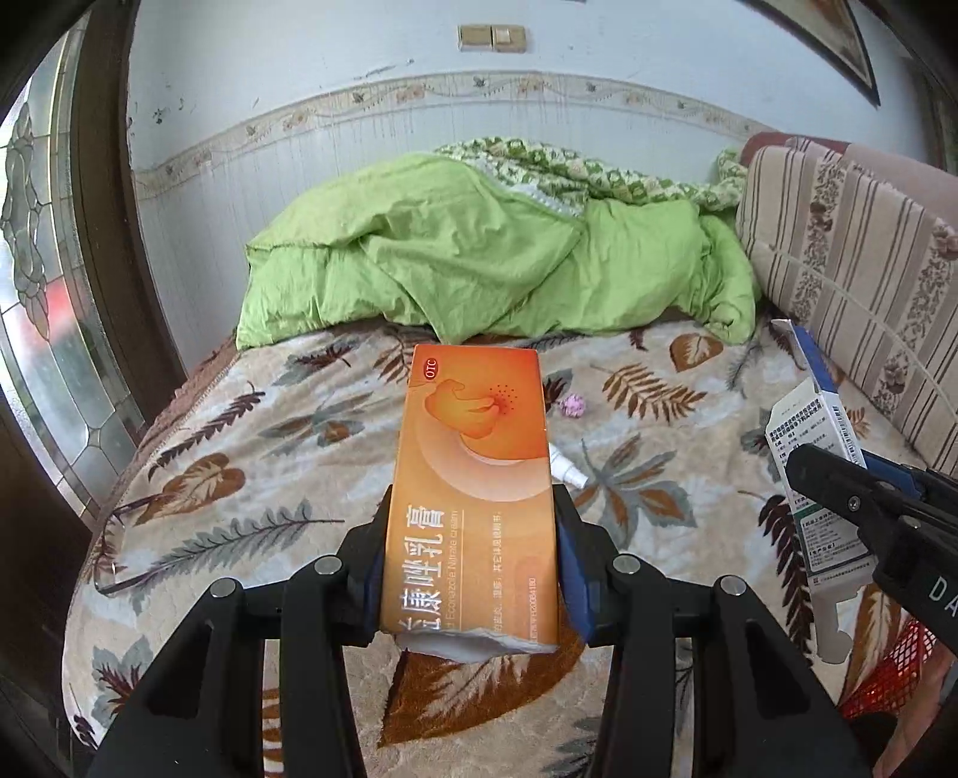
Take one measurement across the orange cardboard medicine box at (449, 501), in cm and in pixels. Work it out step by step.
True size ≈ 4.5 cm
Edge pixels: (390, 499), (553, 507)
Apparent size = sqrt((553 - 390)^2 + (507 - 499)^2) = 163 px
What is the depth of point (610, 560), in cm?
7.9
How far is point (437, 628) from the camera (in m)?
0.076
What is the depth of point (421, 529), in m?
0.092
